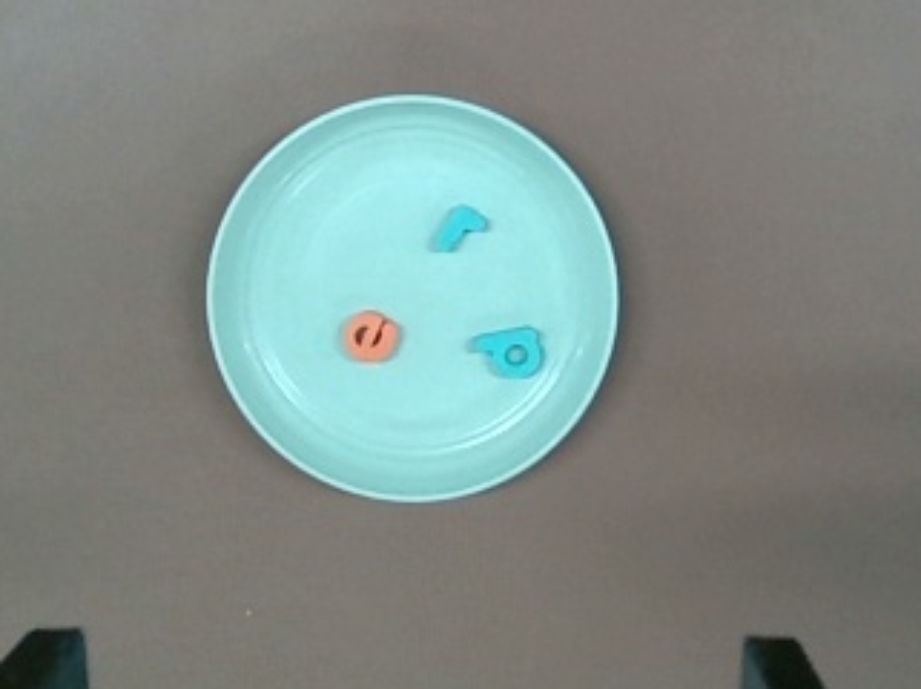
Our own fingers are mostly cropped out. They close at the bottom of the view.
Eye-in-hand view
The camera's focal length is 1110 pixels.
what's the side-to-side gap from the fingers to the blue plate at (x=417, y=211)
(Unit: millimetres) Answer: left 25
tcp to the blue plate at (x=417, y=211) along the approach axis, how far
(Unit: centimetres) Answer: 39.6
